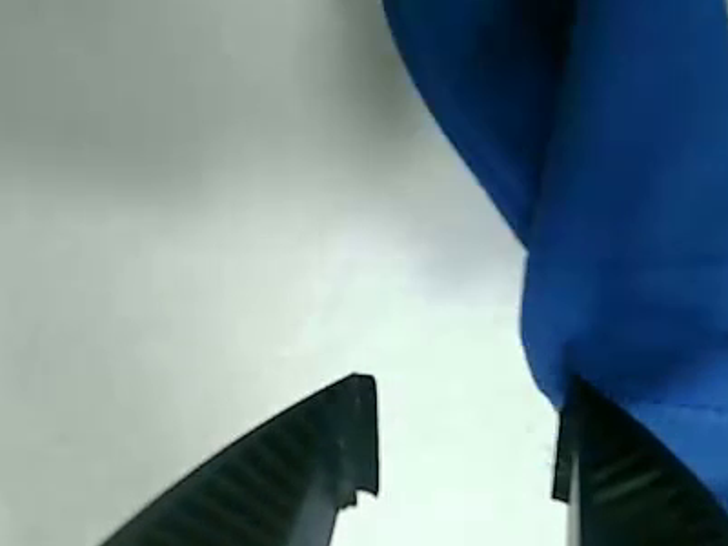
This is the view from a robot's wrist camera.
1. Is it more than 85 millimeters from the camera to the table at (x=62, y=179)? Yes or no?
Yes.
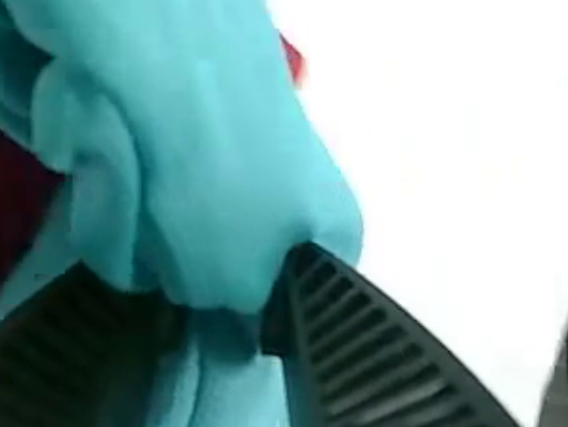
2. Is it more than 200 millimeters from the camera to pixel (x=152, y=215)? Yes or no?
No.
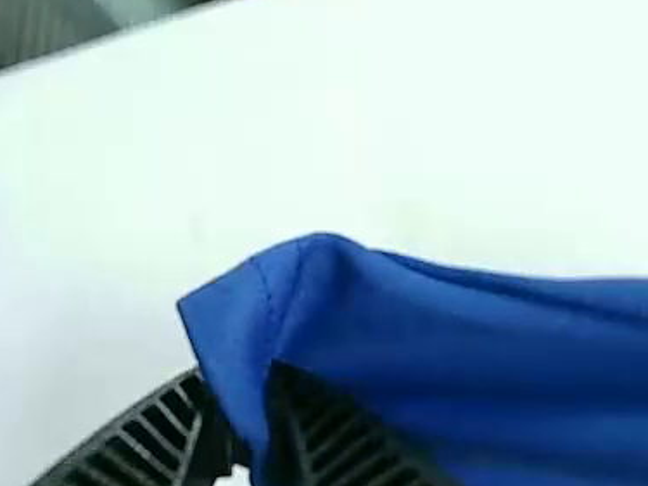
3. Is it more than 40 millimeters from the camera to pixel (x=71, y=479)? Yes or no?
Yes.
